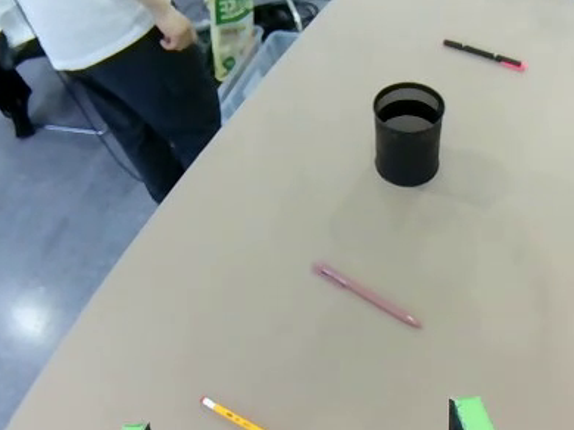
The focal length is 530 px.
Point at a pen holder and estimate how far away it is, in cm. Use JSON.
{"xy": [408, 109], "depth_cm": 62.1}
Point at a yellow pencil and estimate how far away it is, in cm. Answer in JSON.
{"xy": [209, 404], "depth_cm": 54.8}
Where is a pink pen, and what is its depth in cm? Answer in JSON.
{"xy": [320, 268], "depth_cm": 61.0}
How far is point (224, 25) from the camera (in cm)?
186.5
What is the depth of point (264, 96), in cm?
76.2
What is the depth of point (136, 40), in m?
1.100
